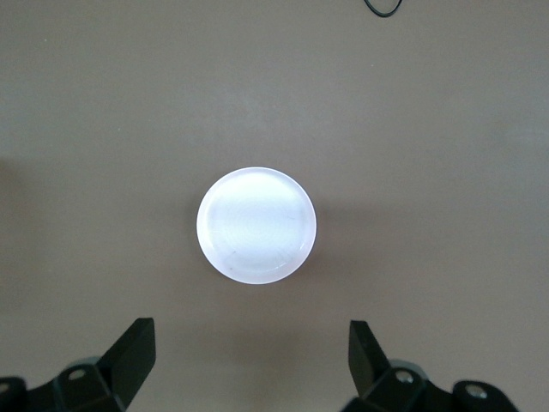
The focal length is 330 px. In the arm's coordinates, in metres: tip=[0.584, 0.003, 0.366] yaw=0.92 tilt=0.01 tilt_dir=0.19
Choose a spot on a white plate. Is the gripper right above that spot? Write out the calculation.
White plate: pixel (256, 222)
Going straight down, the gripper lands at: (265, 216)
Error right in the image ≈ -0.015 m
Error up in the image ≈ -0.009 m
Image right, in the arm's axes = (cos(yaw), sin(yaw)) = (cos(0.92), sin(0.92)) = (0.606, 0.796)
Image up, in the arm's axes = (-sin(yaw), cos(yaw)) = (-0.796, 0.606)
Move = error right × image right + error up × image up = -0.015 × (0.606, 0.796) + (-0.009) × (-0.796, 0.606) = (-0.002, -0.017) m
Goal = tip + move = (0.584, 0.003) + (-0.002, -0.017) = (0.582, -0.014) m
Length of the move = √((-0.002)² + (-0.017)²) = 0.017 m
Lined up (within 0.02 m)? 0.017 < 0.02, so yes
